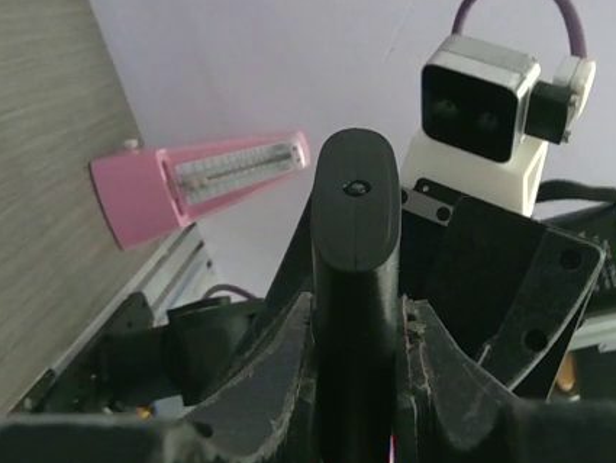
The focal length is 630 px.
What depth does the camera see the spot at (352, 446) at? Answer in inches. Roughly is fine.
5

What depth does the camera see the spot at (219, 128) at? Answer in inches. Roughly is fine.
31

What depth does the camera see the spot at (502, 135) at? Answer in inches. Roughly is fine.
10

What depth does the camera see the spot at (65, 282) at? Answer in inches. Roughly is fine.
22

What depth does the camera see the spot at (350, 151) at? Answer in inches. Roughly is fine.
4

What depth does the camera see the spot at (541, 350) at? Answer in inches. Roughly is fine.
8

